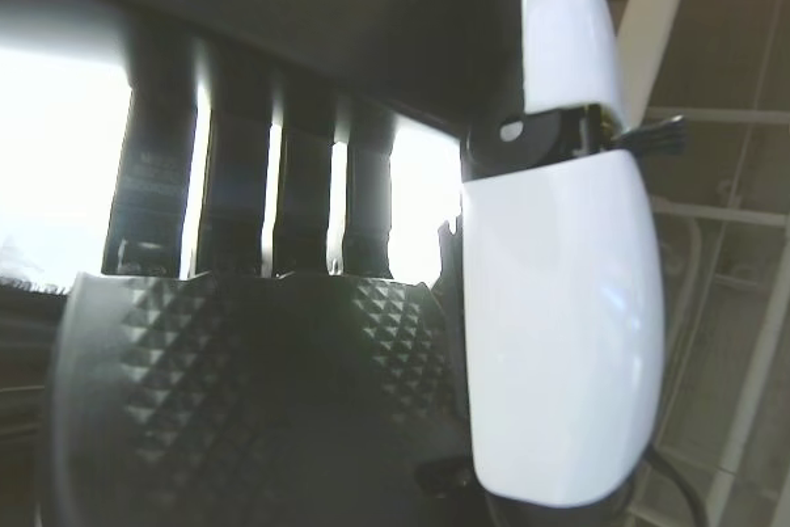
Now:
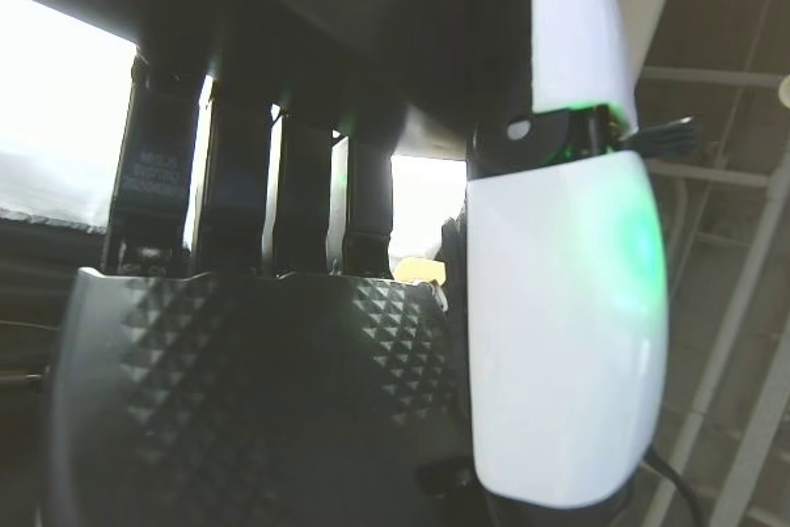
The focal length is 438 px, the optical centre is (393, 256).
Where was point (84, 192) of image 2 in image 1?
out of view
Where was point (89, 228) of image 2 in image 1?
out of view
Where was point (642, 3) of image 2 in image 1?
[643, 44]
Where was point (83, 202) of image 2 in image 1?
out of view
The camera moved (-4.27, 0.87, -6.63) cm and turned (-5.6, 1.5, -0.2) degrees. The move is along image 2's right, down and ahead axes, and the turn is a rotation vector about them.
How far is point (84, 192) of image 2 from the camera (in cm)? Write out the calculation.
In image 1: out of view, so can't triangulate
Depth ≈ 35.8 cm
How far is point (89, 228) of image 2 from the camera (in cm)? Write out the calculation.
In image 1: out of view, so can't triangulate
Depth ≈ 37.1 cm
